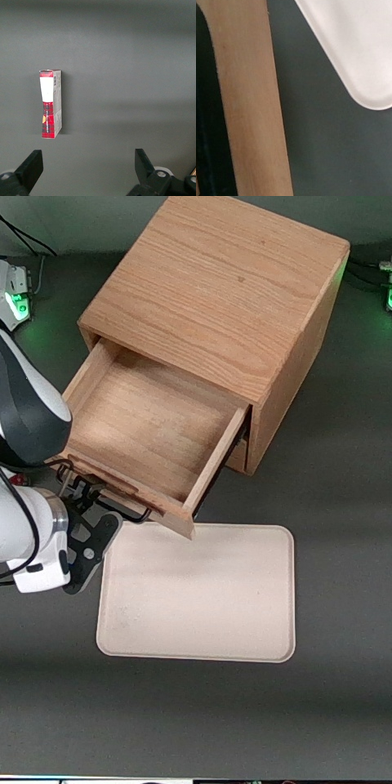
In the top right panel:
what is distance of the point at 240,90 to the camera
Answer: 18.6cm.
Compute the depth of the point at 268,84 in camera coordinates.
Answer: 21.2cm.
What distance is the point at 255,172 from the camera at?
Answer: 19.6cm.
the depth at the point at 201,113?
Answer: 11.0cm.
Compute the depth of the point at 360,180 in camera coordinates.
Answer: 41.1cm.
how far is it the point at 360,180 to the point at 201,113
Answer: 33.5cm.
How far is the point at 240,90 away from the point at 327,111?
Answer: 23.1cm.
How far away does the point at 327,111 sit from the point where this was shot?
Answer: 40.6cm.
